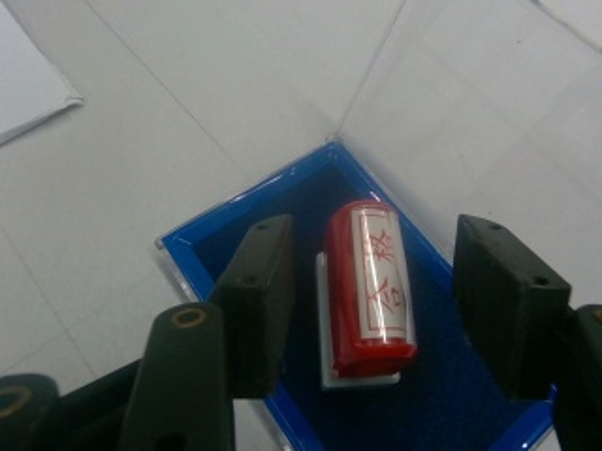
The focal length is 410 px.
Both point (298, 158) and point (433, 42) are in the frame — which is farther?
point (433, 42)

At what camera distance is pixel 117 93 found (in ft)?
0.684

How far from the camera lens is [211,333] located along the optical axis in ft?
0.222

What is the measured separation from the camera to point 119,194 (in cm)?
18.4

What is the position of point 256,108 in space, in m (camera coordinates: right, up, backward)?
(-0.021, 0.058, -0.205)

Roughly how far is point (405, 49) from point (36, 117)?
187 millimetres

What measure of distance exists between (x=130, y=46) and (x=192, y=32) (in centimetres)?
3.3

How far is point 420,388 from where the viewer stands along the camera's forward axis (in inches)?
5.31

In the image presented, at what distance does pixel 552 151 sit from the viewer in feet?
0.639

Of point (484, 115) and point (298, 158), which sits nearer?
point (298, 158)

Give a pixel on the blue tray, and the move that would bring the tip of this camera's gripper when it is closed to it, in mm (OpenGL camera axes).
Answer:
(222, 233), offset (-48, 3, -47)

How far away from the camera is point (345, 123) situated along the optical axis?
0.661ft

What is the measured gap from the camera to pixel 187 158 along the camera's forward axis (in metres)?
0.192

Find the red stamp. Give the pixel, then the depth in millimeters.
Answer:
(371, 282), 115 millimeters

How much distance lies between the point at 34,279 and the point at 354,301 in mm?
129

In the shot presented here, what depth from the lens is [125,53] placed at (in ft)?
0.723

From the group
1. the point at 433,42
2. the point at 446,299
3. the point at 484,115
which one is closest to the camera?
the point at 446,299

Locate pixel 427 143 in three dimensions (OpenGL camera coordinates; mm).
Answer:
(63, 40, -196)

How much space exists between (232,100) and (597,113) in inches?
7.63
